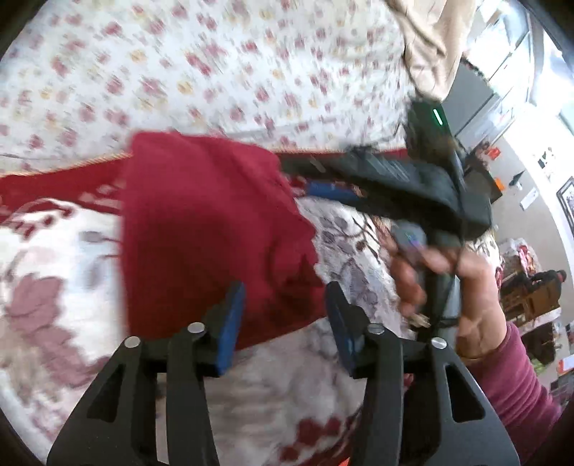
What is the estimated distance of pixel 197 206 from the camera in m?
0.183

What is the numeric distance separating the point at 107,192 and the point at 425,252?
34.0cm

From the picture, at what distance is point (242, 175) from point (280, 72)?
27.0 centimetres

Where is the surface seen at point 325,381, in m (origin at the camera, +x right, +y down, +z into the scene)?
(0.041, 0.143, 0.180)

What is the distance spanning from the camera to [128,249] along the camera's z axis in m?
0.144

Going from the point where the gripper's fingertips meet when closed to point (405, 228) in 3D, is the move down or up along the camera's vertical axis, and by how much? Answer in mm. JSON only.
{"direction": "up", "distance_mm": 40}

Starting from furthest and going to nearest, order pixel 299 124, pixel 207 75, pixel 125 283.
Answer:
pixel 299 124
pixel 207 75
pixel 125 283

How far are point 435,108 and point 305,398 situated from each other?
10.86 inches

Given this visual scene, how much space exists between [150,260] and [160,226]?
0.101ft

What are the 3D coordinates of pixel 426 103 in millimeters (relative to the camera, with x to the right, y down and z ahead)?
(116, -109, 130)

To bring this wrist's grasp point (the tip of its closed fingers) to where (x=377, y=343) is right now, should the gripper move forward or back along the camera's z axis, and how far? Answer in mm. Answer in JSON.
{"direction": "back", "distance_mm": 65}

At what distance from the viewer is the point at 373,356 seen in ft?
0.207

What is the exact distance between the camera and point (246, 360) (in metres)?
0.163

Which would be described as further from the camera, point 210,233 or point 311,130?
point 311,130

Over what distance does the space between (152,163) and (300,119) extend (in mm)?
304

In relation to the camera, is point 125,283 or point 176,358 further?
point 125,283

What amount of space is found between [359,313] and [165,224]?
0.159 m

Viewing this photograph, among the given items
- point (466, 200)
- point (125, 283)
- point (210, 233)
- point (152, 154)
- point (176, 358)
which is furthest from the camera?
point (152, 154)

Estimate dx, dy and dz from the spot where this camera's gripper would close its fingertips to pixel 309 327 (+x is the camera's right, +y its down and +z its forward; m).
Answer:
(0.026, 0.058, 0.077)

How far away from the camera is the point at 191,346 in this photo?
6.7 centimetres

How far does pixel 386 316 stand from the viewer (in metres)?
0.260

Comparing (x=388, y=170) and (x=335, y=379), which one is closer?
(x=388, y=170)

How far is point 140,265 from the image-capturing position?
5.59 inches

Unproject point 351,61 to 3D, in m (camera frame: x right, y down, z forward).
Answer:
(0.169, -0.435, 0.406)

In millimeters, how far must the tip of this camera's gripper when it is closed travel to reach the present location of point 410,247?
101

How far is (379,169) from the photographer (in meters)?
0.130

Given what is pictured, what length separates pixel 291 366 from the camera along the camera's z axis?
6.96 inches
